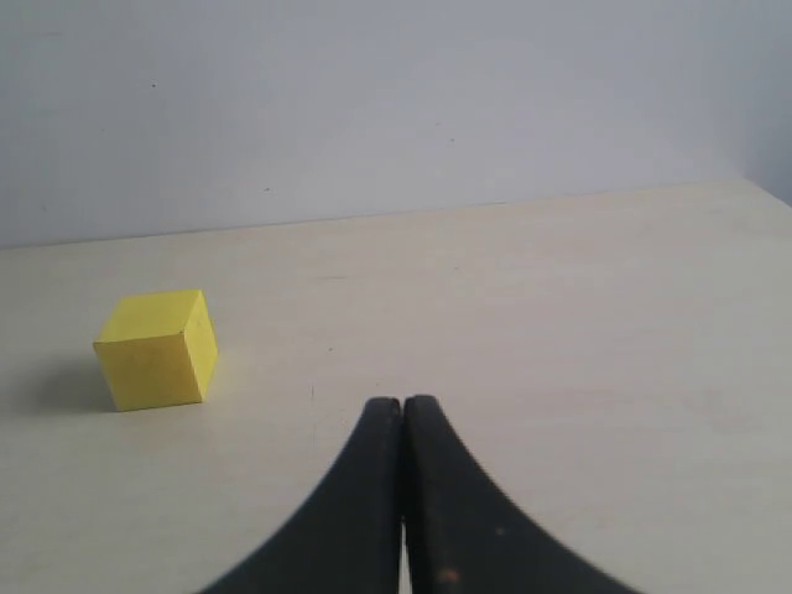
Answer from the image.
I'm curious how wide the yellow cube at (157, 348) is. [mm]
80 mm

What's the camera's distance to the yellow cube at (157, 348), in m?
0.393 m

